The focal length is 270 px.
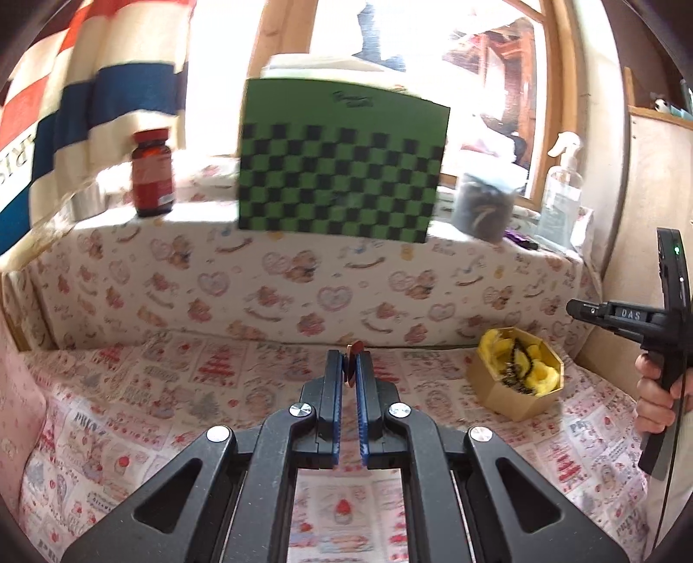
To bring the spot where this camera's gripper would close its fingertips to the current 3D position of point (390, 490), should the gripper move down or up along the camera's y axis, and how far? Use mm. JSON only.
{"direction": "down", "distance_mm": 118}

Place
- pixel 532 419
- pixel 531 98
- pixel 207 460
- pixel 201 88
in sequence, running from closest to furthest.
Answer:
pixel 207 460 → pixel 532 419 → pixel 201 88 → pixel 531 98

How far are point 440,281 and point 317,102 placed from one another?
8.73 inches

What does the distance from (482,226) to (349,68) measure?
0.234m

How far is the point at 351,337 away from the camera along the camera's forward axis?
0.315 meters

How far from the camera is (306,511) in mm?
134

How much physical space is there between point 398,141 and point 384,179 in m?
0.034

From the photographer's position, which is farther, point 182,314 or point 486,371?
point 182,314

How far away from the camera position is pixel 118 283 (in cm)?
23.8

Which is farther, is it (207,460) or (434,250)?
(434,250)

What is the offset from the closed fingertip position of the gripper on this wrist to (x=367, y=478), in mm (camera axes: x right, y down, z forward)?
(17, 111, 37)

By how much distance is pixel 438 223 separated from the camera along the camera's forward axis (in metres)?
0.317

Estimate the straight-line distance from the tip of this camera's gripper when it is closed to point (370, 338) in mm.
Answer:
192

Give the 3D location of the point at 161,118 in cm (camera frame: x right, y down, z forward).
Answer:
(-20.6, -19.1, 19.8)

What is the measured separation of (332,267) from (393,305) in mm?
84

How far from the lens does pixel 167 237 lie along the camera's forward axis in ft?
0.744

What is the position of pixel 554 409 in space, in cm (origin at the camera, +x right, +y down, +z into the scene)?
(25.0, 14.4, 22.0)

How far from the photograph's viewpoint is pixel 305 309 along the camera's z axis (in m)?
0.288

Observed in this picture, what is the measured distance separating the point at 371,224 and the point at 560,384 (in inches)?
10.79

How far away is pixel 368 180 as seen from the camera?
20.3 cm

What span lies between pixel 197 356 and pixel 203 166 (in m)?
0.247

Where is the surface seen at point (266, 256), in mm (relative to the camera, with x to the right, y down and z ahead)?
(-76, -32, 251)

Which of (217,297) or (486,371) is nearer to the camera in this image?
(486,371)

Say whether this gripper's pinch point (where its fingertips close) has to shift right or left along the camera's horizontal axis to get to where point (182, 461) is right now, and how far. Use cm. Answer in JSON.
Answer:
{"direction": "left", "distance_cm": 4.1}

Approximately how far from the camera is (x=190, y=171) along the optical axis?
11.50 inches

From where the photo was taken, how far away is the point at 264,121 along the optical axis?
16.8cm

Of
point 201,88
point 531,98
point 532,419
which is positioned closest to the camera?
point 532,419
